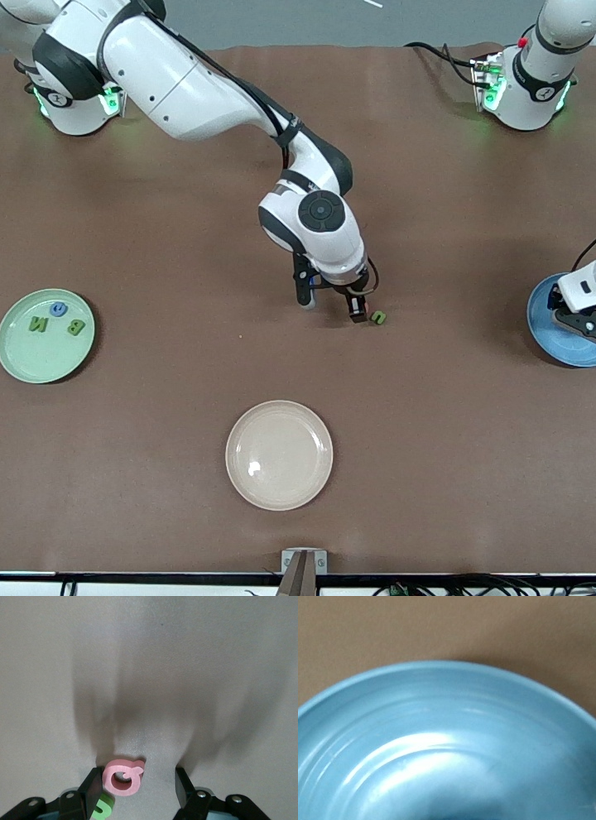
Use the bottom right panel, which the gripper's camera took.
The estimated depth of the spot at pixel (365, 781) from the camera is 16.8 cm.
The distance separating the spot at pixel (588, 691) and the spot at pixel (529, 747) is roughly 3.9 cm.
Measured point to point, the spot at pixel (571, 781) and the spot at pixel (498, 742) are 3.9 cm apart.
